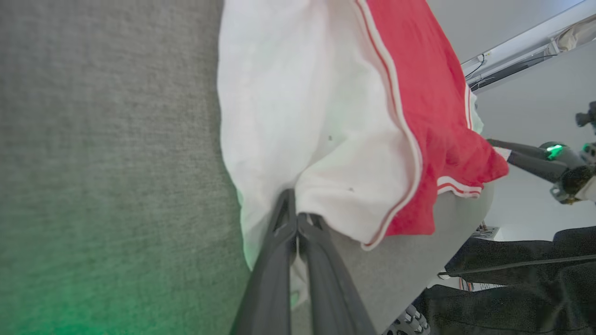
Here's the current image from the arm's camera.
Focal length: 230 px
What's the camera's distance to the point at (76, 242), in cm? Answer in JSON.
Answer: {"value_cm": 6.1}
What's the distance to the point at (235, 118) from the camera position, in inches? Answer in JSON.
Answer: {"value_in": 3.6}
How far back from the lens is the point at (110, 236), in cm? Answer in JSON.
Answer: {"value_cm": 6.6}
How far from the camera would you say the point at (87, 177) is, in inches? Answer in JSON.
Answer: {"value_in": 2.5}
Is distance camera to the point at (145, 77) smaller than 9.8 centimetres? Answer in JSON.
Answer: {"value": true}
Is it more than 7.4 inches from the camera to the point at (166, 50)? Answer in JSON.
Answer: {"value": false}
